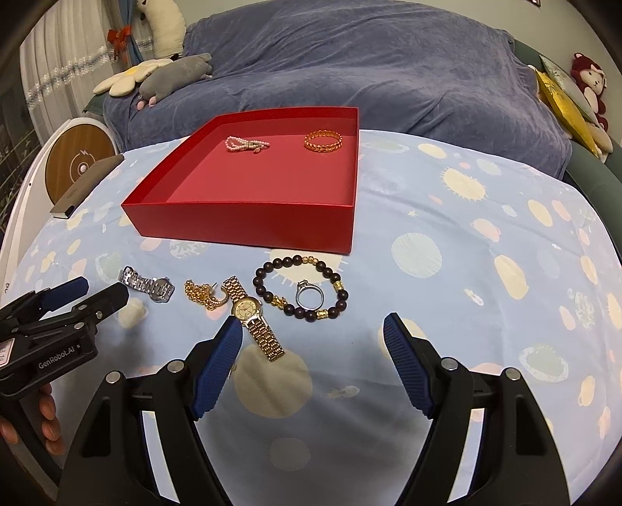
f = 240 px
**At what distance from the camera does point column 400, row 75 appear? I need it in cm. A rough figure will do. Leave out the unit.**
71

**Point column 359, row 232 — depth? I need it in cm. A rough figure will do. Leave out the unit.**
21

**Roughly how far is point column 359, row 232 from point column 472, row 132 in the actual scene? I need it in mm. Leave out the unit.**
759

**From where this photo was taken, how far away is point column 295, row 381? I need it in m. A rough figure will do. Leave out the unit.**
0.13

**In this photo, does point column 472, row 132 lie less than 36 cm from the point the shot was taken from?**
Nope.

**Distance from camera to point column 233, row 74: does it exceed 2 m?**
Nope.

